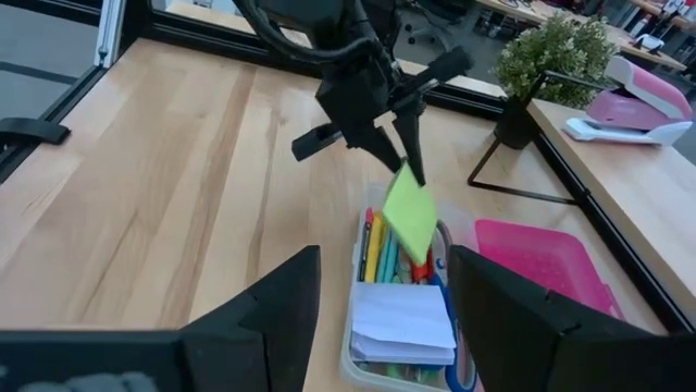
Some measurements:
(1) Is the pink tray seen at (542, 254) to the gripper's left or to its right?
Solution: Right.
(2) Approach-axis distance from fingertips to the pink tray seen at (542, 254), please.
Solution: Approx. 28.4 centimeters.
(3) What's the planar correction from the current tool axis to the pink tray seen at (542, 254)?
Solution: Right: 22.7 centimeters, down: 16.2 centimeters.
